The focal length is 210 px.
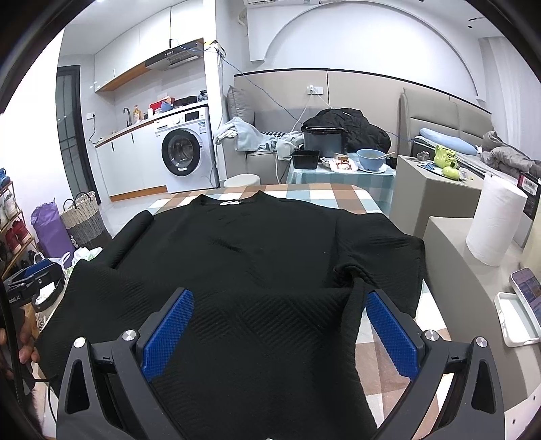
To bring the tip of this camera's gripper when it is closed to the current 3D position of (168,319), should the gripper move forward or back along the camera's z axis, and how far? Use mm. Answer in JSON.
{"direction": "back", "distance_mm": 51}

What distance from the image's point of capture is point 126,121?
2.094 meters

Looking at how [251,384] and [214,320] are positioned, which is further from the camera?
[214,320]

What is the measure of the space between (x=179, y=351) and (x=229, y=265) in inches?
6.15

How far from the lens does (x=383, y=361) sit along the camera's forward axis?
0.551 ft

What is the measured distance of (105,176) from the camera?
208.9cm

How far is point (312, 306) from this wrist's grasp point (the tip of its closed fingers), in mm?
87

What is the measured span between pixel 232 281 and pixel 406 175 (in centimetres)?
81.1

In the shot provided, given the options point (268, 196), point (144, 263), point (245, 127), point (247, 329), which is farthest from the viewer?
point (245, 127)

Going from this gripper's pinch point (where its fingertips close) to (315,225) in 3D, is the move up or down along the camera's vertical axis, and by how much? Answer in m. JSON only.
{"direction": "up", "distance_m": 0.050}

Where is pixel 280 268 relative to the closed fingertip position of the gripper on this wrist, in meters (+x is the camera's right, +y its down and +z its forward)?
(0.002, 0.014, 0.159)

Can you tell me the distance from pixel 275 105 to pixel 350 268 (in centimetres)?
242.4

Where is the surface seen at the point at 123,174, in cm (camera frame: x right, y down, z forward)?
(-204.8, -78.0, 207.9)

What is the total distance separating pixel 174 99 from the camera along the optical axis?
2015mm

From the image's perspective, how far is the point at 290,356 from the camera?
178 mm

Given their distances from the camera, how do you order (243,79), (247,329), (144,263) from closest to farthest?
(247,329)
(144,263)
(243,79)

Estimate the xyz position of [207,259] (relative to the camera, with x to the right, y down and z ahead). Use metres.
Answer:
(-0.118, 0.044, 0.333)

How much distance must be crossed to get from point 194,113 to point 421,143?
99.69 inches

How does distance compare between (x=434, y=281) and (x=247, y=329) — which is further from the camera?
(x=434, y=281)

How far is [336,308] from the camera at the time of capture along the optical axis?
7.54 inches

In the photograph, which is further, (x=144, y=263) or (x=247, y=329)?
(x=144, y=263)

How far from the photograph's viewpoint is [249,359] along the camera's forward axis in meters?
0.181

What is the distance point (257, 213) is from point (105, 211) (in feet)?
9.165

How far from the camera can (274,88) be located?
2010 millimetres

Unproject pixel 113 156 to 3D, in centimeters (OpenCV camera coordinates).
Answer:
(-219.7, -101.7, 195.4)

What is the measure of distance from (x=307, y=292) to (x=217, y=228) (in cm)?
27.0

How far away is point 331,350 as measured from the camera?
17.0 centimetres
